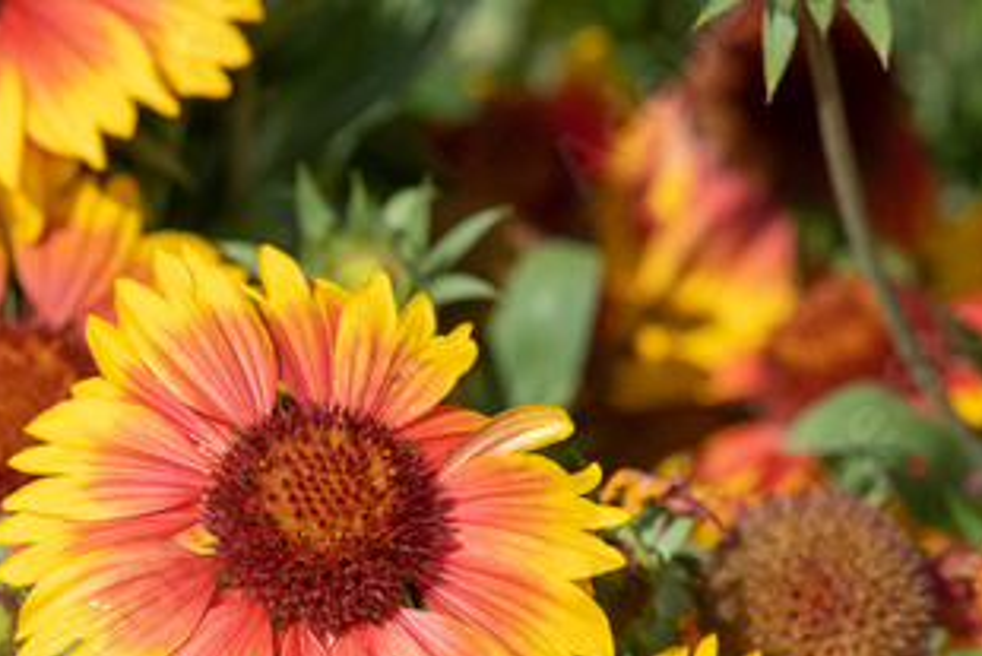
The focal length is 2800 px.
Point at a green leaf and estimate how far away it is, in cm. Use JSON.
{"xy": [875, 429], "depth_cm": 40.2}
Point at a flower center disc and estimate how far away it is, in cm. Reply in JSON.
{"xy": [327, 518], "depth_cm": 31.4}
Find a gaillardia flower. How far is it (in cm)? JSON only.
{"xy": [299, 553], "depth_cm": 31.4}
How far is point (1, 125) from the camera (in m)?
0.366
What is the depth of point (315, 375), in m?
0.327
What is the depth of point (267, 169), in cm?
44.6
